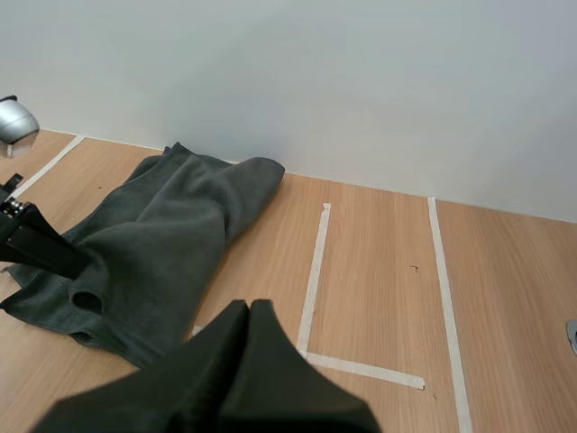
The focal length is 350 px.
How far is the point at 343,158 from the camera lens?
0.54 metres

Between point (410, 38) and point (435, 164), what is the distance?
0.19 meters

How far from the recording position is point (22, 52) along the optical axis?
51.5cm

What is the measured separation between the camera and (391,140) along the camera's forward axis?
19.89 inches

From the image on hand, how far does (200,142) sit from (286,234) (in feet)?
0.73

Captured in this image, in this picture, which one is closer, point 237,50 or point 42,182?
point 237,50

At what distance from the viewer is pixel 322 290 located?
16.79 inches

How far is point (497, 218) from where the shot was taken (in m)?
0.54

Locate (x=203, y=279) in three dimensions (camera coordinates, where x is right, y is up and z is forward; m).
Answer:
(-0.099, -0.066, 0.387)

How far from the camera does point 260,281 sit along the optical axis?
16.82 inches

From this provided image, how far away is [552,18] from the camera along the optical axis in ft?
1.21

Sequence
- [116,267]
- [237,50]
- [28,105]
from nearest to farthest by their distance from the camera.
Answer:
[116,267], [237,50], [28,105]

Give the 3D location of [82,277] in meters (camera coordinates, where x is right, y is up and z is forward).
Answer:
(-0.204, -0.056, 0.336)

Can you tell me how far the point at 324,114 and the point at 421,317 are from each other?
299 mm

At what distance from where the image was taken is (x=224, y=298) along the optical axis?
0.41 metres

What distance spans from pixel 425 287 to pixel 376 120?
23.5cm

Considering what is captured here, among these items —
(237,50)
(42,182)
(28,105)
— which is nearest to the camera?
(237,50)

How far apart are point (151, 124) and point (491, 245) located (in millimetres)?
556

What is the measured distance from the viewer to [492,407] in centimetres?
34.2

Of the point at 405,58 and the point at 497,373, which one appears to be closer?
the point at 497,373

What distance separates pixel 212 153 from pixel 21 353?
0.37 meters

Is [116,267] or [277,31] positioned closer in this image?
[116,267]

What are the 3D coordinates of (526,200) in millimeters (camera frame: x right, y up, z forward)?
(361, 29, 533)
